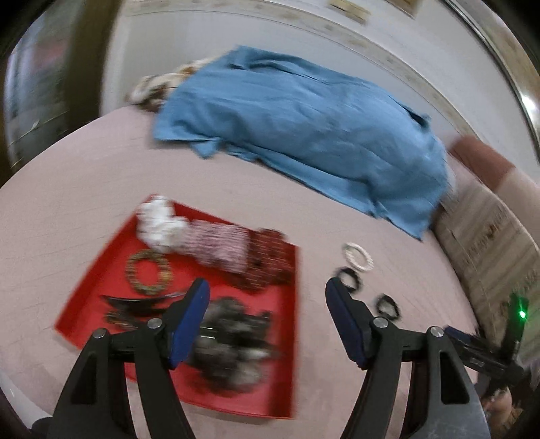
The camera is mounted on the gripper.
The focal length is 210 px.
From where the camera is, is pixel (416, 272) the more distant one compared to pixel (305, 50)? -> No
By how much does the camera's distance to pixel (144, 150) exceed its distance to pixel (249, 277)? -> 0.157 meters
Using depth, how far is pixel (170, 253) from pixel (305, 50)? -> 0.869 meters
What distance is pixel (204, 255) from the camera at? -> 0.231 meters
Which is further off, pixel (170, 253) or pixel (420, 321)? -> Pixel (420, 321)
